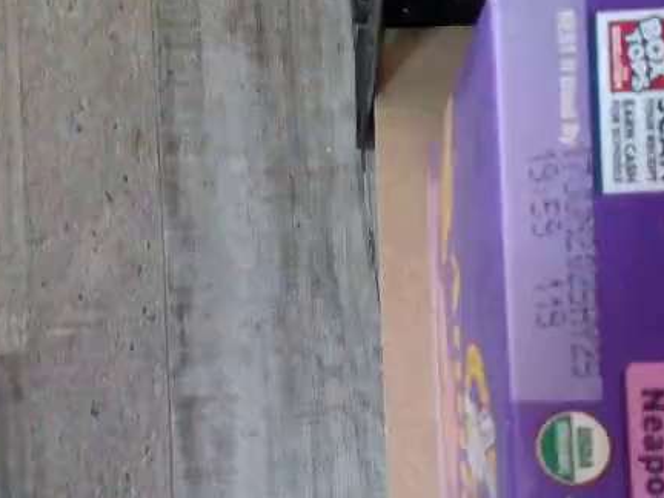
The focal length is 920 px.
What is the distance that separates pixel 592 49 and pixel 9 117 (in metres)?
0.327

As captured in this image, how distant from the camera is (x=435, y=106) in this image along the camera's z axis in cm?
32.9

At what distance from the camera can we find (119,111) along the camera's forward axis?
40.2 cm

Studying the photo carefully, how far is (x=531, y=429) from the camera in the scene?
0.125m

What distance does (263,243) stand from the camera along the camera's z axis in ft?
1.310

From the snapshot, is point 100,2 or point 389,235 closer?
point 389,235

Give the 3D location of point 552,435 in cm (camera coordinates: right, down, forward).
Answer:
(3.0, 2.5, 12.4)

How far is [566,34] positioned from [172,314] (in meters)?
0.296

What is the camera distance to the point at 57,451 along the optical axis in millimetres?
395

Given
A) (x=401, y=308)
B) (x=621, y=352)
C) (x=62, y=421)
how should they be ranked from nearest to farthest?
(x=621, y=352)
(x=401, y=308)
(x=62, y=421)

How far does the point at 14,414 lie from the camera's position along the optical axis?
396 millimetres

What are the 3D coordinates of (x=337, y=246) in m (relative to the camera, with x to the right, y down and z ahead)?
(0.002, -0.001, 0.399)

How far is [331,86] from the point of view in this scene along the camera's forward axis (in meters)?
0.402

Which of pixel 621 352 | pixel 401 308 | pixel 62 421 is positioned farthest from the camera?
pixel 62 421

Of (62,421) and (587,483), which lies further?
(62,421)

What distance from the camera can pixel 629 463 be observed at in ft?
0.401

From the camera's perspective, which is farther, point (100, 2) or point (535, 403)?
point (100, 2)

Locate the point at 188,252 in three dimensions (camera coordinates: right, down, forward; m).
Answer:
(-0.061, 0.002, 0.399)

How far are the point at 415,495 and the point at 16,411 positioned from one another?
17.6 centimetres

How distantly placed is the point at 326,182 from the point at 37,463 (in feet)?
0.552

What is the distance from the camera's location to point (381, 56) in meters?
0.330

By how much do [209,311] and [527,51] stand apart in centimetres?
28.9
